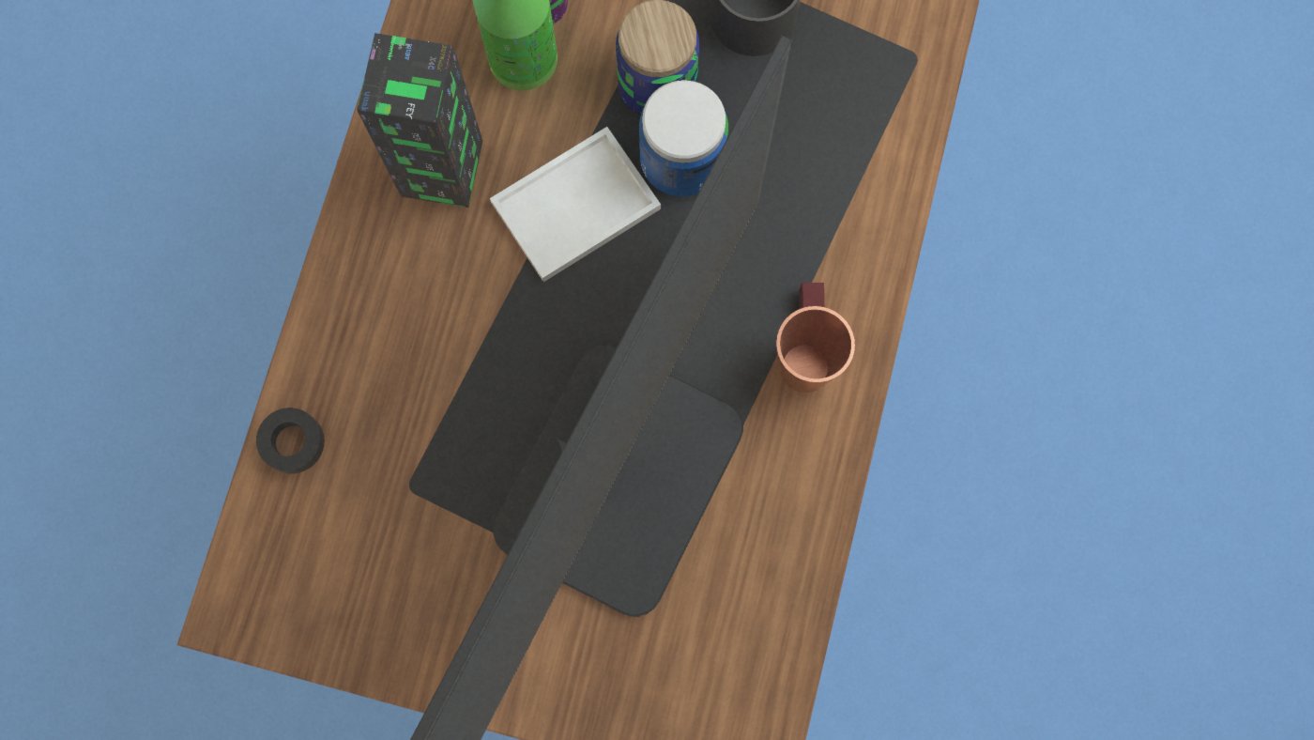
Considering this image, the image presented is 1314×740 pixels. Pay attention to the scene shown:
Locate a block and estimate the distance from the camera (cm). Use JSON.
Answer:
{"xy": [811, 295], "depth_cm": 137.7}

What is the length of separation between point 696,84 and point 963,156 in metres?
0.994

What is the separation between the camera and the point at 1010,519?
83.27 inches

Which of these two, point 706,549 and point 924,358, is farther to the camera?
point 924,358

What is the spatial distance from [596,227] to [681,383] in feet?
0.582

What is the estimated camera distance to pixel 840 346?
52.58 inches

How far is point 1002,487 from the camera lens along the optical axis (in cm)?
212.5

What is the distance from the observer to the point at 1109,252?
2.204 m

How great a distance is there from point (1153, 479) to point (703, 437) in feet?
3.366

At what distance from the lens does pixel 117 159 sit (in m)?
2.237

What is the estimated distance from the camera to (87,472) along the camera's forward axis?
2130 millimetres

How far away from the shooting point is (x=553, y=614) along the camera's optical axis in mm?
1341

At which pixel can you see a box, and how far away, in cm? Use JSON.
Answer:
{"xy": [421, 118], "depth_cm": 121.7}

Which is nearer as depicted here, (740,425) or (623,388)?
(623,388)

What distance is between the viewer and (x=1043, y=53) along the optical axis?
89.58 inches

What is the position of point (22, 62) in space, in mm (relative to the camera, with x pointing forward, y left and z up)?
(2272, 989, 479)

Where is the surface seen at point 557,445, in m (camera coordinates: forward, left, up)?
(1.365, 0.094, -0.071)

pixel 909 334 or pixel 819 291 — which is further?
pixel 909 334

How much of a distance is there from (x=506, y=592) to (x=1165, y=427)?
1.469 meters
